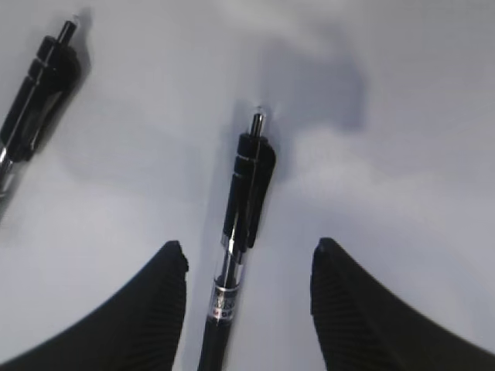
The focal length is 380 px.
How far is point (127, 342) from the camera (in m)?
0.067
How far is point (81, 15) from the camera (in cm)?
14.2
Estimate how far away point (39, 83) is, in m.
0.140
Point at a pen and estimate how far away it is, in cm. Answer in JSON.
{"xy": [255, 160], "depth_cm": 14.8}
